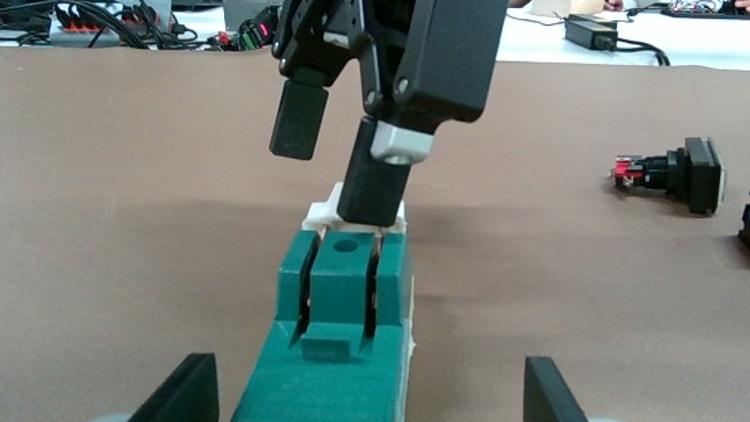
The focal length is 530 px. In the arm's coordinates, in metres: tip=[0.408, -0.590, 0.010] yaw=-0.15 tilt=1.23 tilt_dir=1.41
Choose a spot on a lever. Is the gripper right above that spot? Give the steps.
Lever: pixel (329, 215)
Where the gripper would land: (370, 386)
Error right in the picture ≈ -0.018 m
Error up in the picture ≈ 0.053 m
Picture right, in the arm's axes = (cos(yaw), sin(yaw)) = (cos(-0.15), sin(-0.15)) = (0.989, -0.149)
Picture up, in the arm's axes = (-sin(yaw), cos(yaw)) = (0.149, 0.989)
Move = error right · picture right + error up · picture up = -0.018 · (0.989, -0.149) + 0.053 · (0.149, 0.989) = (-0.010, 0.055) m
Target = tip + move = (0.408, -0.590) + (-0.010, 0.055) = (0.398, -0.535) m
Length of the move = √((-0.010)² + 0.055²) = 0.056 m
Lined up (within 0.02 m)? 0.056 ≥ 0.02, so no
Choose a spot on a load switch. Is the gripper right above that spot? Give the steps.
Load switch: pixel (321, 419)
Where the gripper would land: (370, 386)
Error right in the picture ≈ -0.012 m
Error up in the picture ≈ -0.024 m
Picture right, in the arm's axes = (cos(yaw), sin(yaw)) = (cos(-0.15), sin(-0.15)) = (0.989, -0.149)
Picture up, in the arm's axes = (-sin(yaw), cos(yaw)) = (0.149, 0.989)
Move = error right · picture right + error up · picture up = -0.012 · (0.989, -0.149) + (-0.024) · (0.149, 0.989) = (-0.015, -0.022) m
Target = tip + move = (0.408, -0.590) + (-0.015, -0.022) = (0.393, -0.612) m
Length of the move = √((-0.015)² + (-0.022)²) = 0.027 m
Lined up (within 0.02 m)? 0.027 ≥ 0.02, so no
